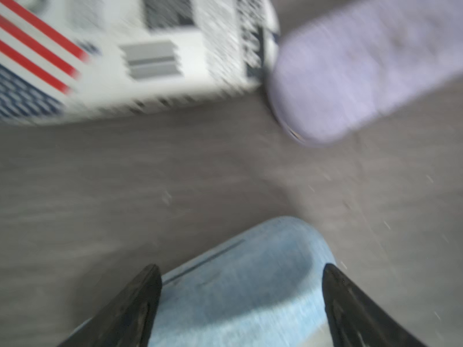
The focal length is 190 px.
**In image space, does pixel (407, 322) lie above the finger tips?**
No.

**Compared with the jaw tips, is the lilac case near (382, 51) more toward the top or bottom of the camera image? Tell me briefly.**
The lilac case near (382, 51) is closer to the top edge than the jaw tips.

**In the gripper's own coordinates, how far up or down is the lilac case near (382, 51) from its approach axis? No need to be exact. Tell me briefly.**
Move 4 in up.

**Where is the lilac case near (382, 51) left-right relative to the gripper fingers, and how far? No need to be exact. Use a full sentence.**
Measured left/right from the fingertips, the lilac case near (382, 51) sits 3 in to the right.

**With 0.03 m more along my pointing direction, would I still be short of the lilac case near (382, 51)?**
Yes.

